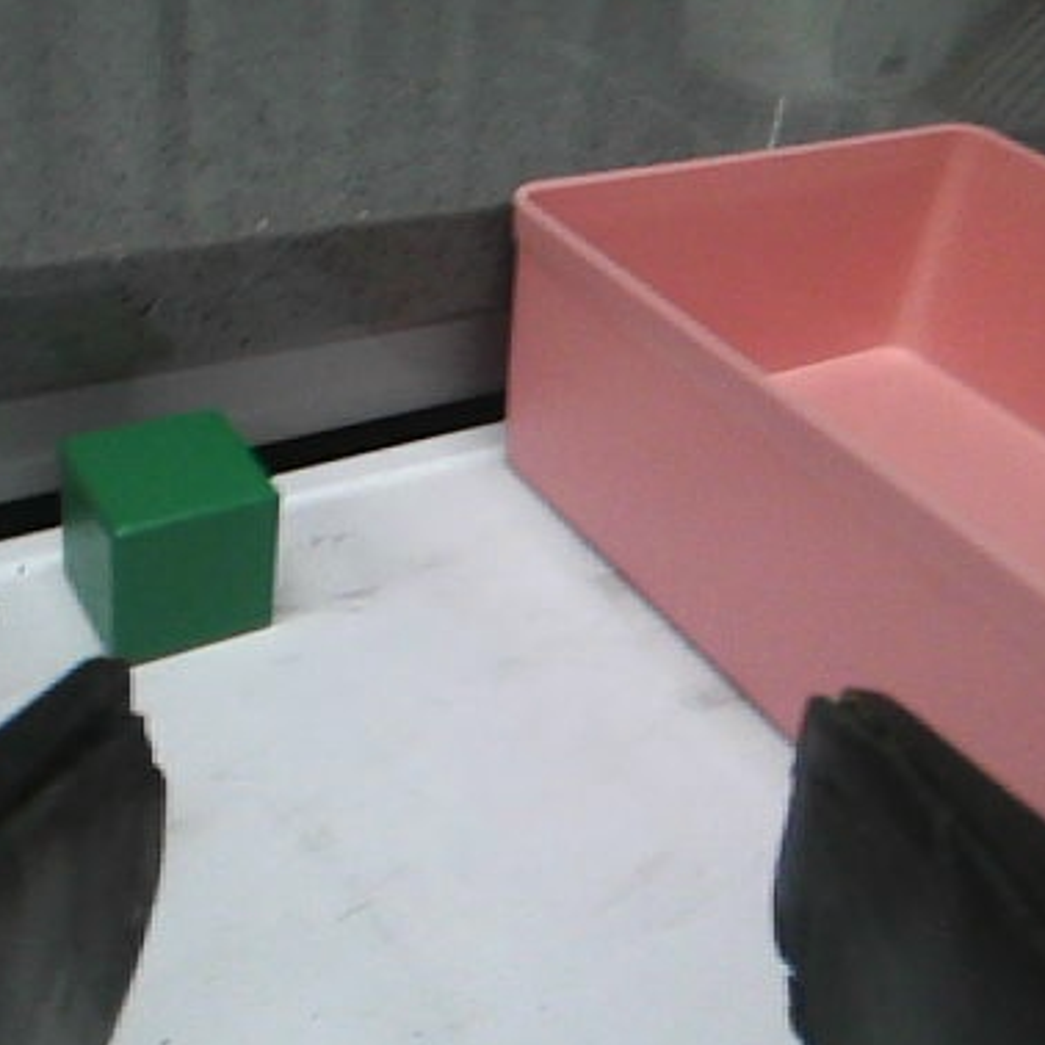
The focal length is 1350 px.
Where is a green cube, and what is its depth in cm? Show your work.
Position in the image: (170, 504)
Edges: (149, 421), (194, 646)
Span in pixels = √((194 - 149)² + (646 - 421)²) = 229 px
Actual span ≈ 6.7 cm
Distance from the camera = focal length × actual span / span in pixels = 1350 × 6.7 / 229 = 39.5 cm
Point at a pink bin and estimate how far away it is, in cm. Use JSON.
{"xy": [930, 424], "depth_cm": 55.6}
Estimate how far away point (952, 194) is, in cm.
56.8
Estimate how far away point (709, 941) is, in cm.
33.9
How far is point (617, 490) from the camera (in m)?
0.432
